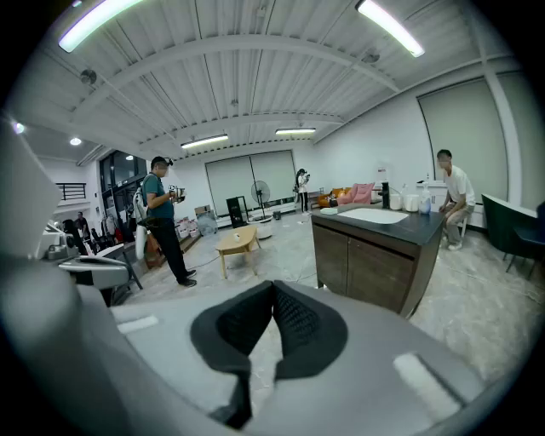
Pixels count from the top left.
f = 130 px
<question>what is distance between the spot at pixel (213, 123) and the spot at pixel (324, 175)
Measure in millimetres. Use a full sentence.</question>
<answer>The spot at pixel (324, 175) lies at a distance from the spot at pixel (213, 123) of about 4307 millimetres.</answer>
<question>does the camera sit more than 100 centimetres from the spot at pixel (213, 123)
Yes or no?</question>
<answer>Yes.</answer>
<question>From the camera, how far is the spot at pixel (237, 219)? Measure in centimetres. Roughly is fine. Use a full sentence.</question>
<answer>From the viewpoint of this photo, the spot at pixel (237, 219) is 435 centimetres away.</answer>
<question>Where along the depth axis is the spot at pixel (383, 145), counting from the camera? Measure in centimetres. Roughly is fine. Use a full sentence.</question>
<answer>The spot at pixel (383, 145) is at a depth of 232 centimetres.</answer>
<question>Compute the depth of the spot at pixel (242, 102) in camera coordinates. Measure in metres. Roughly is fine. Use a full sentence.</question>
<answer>From the viewpoint of this photo, the spot at pixel (242, 102) is 2.01 metres away.</answer>
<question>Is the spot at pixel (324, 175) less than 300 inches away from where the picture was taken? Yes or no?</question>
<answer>Yes.</answer>
